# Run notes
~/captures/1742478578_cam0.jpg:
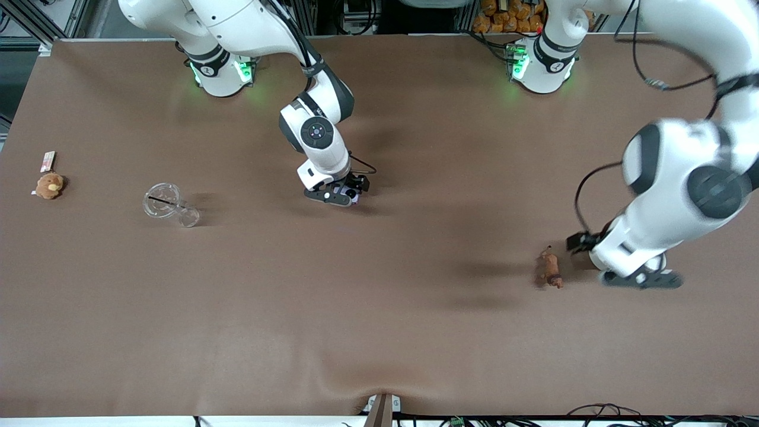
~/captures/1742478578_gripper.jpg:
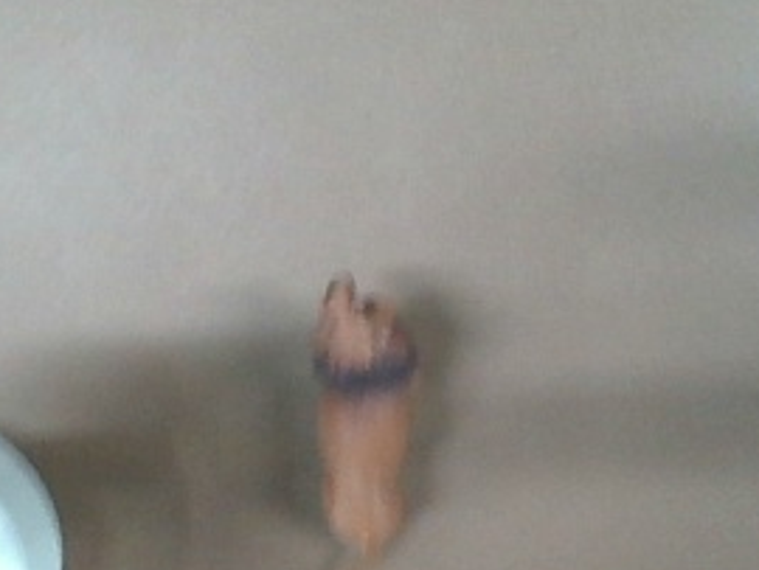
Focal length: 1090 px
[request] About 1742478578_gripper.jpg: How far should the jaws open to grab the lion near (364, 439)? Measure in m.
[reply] Something like 0.030 meters.
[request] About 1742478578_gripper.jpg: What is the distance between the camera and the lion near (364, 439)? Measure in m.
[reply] Around 0.350 meters.
